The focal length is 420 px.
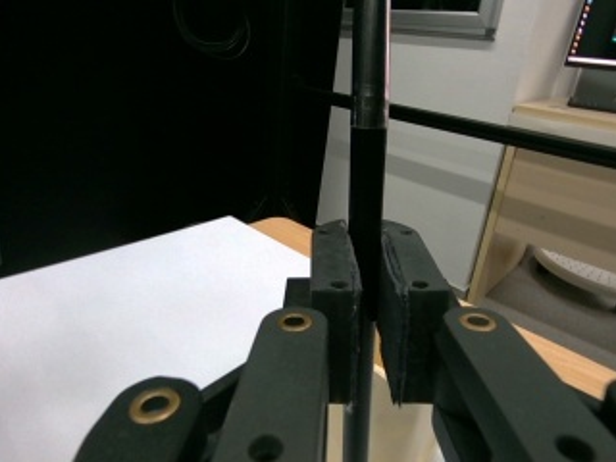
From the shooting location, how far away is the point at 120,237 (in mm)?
1398

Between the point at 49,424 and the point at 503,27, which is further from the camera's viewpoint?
the point at 503,27

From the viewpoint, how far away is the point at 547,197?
124.6 centimetres

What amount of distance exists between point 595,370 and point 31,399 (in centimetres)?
47.7

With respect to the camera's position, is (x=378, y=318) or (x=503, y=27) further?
(x=503, y=27)

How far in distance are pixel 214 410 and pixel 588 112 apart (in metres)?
1.47

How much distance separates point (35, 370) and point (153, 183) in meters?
1.16

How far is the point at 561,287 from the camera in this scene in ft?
5.58

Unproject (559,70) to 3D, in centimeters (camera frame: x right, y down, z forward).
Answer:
(88.8, -56.8, 143.0)

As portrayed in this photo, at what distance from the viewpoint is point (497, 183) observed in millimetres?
1327

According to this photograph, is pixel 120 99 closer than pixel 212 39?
Yes

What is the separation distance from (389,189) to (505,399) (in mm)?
1588

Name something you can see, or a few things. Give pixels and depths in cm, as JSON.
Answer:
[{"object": "thin black pen", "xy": [368, 116], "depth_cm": 9.1}]

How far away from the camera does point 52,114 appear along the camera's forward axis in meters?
1.14

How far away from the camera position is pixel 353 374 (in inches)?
3.24

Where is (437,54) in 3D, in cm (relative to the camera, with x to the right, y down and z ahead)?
(41.8, -56.6, 132.2)

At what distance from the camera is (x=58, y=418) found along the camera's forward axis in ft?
0.93

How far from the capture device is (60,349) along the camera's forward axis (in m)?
0.34
